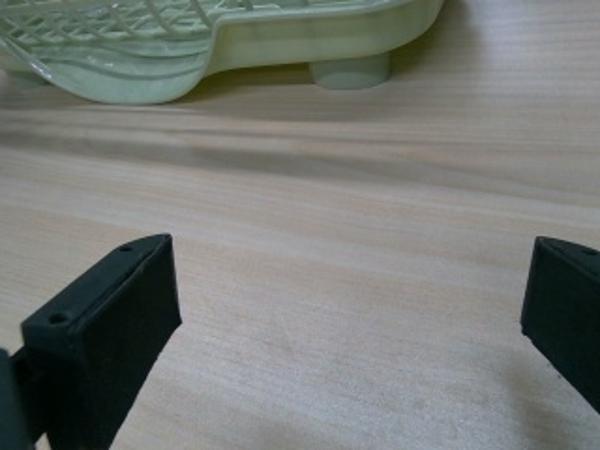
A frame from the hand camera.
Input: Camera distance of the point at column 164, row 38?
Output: 27.2 centimeters.
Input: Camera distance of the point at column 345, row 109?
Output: 21.4 centimeters.
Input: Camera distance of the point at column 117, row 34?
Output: 28.1 centimeters.
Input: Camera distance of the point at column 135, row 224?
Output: 19.6 centimeters.
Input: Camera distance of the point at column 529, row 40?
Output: 21.3 centimeters.
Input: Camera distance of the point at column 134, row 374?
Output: 7.6 centimeters.
